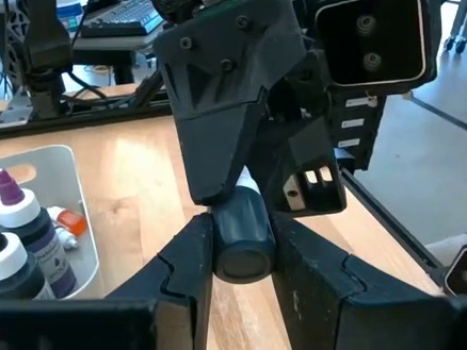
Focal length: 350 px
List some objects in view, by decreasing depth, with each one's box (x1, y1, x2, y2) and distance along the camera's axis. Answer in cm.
orange glue tube: [47, 206, 87, 237], 33.8 cm
paint bottle: [209, 167, 276, 284], 9.1 cm

